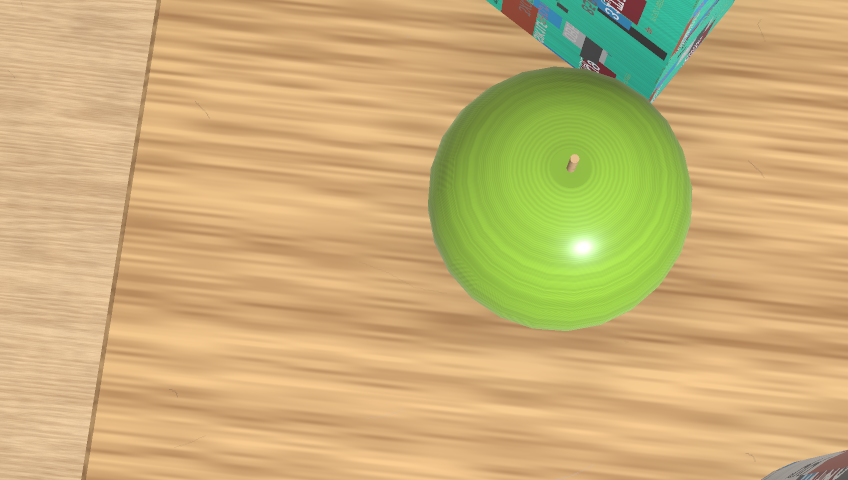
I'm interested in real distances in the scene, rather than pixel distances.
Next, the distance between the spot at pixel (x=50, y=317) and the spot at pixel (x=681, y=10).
971 millimeters
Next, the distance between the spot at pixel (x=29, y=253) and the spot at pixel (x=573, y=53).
900 millimeters
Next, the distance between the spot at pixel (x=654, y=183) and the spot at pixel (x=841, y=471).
99 millimeters
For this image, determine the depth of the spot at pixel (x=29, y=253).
1282 millimeters
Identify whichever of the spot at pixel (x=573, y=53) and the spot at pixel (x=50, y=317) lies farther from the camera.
the spot at pixel (x=50, y=317)
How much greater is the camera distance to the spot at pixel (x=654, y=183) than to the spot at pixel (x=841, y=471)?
56 millimeters
